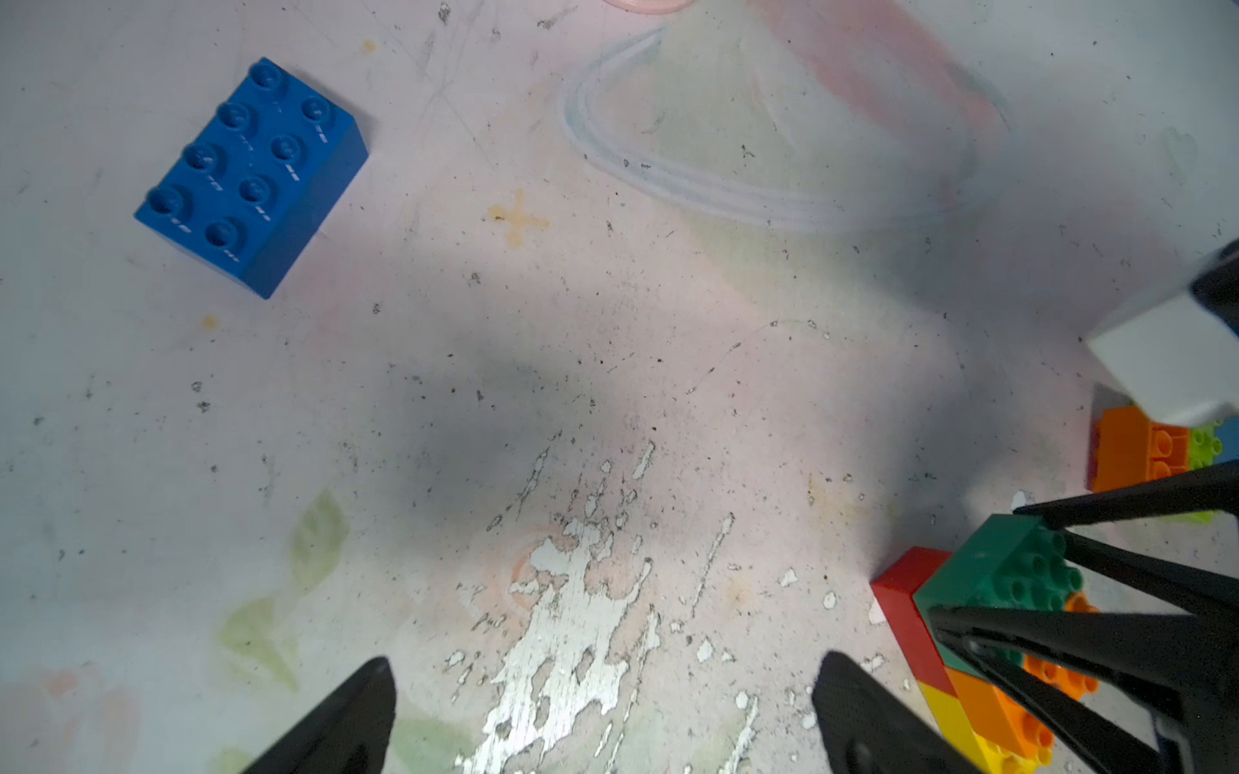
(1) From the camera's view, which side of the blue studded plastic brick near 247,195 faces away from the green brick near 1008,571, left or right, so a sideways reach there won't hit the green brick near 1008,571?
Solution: Left.
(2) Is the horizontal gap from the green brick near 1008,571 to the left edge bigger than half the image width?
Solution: Yes.
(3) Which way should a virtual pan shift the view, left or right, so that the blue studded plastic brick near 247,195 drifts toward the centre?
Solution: Left.
